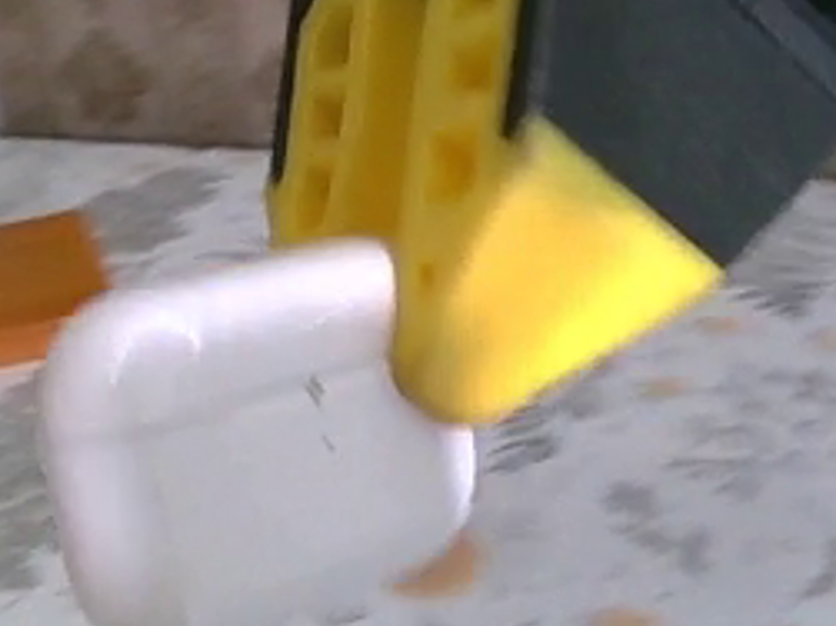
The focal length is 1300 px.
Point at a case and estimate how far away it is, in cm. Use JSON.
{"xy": [244, 447], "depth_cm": 15.0}
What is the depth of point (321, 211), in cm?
19.1
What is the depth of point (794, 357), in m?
0.511
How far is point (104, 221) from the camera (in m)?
0.704
